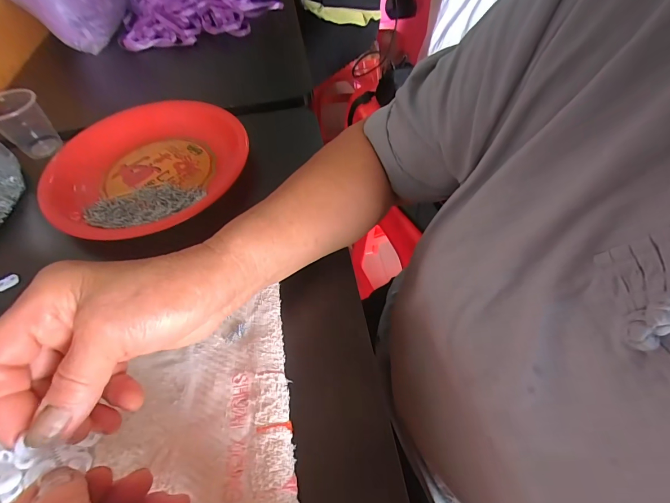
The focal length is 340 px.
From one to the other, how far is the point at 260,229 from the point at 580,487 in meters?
0.229

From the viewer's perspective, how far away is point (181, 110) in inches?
17.76

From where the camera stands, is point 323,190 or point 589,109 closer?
point 589,109

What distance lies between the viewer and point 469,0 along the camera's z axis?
1248 millimetres

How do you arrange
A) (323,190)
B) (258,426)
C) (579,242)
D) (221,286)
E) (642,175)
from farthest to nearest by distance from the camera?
(323,190)
(258,426)
(221,286)
(579,242)
(642,175)

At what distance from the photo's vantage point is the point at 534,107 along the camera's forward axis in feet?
0.639

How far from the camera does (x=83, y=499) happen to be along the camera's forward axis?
0.484 ft

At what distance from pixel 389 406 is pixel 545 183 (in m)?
0.294

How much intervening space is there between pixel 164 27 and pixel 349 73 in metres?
0.686

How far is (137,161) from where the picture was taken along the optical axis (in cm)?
42.7

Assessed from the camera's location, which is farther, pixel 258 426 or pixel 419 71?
pixel 419 71

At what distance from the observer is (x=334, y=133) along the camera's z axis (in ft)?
4.474

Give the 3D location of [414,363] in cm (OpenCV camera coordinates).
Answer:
(7.3, 10.4, 31.4)

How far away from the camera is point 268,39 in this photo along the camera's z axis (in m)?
0.745

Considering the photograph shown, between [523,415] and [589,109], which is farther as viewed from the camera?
[523,415]

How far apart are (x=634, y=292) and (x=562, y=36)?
133 mm

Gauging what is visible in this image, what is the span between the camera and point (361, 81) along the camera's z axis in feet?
3.585

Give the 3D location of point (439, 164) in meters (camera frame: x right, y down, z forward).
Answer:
(0.084, -0.070, 0.273)

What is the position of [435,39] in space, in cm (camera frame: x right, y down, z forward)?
(40.4, -84.9, 136.4)

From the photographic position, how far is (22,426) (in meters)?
0.169

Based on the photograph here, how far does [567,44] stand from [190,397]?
0.324 m

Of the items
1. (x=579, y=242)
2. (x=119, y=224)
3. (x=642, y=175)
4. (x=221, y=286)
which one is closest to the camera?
(x=642, y=175)

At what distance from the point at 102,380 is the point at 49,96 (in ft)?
2.143
